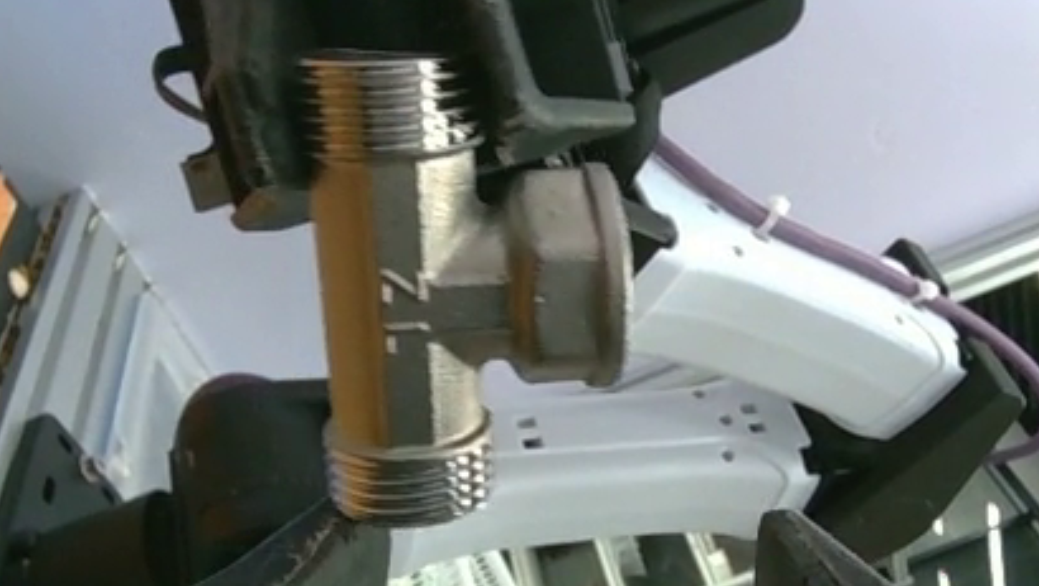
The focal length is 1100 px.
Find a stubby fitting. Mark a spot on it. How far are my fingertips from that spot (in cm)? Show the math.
Where the fingertips would meet: pixel (569, 521), depth ≈ 14.9 cm
Stubby fitting: pixel (470, 282), depth ≈ 11.6 cm
Ahead = object depth - fingertip depth = 11.6 - 14.9 = -3.3 cm
Right of the fingertips ≈ -1.0 cm
Down from the fingertips ≈ -2.9 cm
Distance = √(ahead² + right² + down²) = √((-3.3)² + (-1.0)² + (-2.9)²) = 4.5 cm
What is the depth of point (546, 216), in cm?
11.7
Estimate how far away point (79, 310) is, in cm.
59.2
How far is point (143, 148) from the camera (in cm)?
65.2
